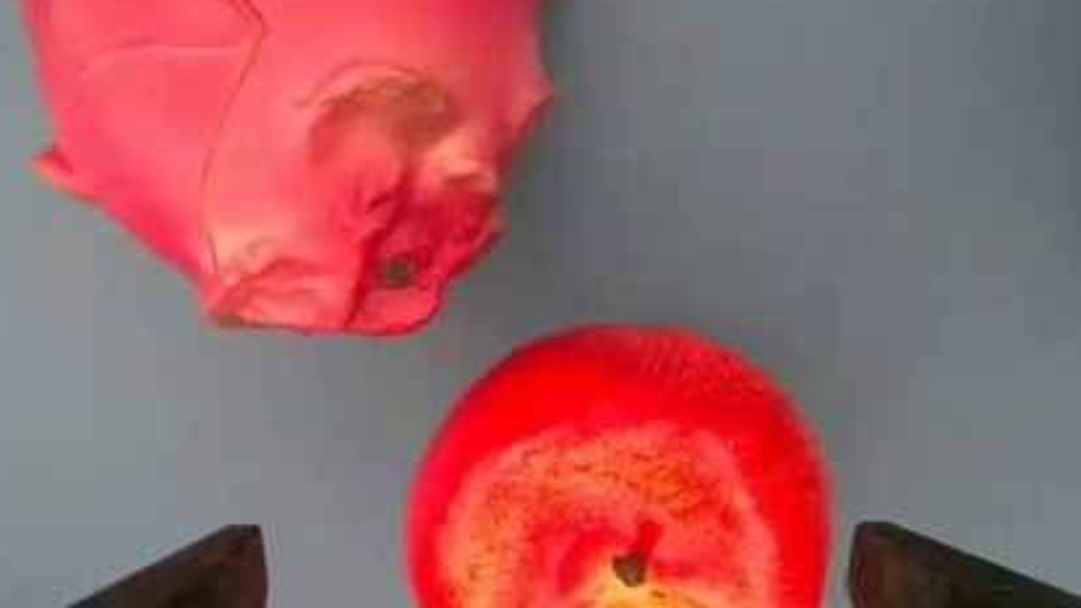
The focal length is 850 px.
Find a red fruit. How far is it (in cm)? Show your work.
Pixel: (617, 517)
Edges: (408, 534), (829, 534)
Apparent span = 829 − 408 = 421 px
Real span ≈ 7.0 cm
Distance from the camera = focal length × real span ÷ apparent span = 850 × 7.0 ÷ 421 = 14.1 cm
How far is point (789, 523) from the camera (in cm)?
13.3
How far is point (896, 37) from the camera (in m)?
0.168
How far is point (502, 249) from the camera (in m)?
0.195
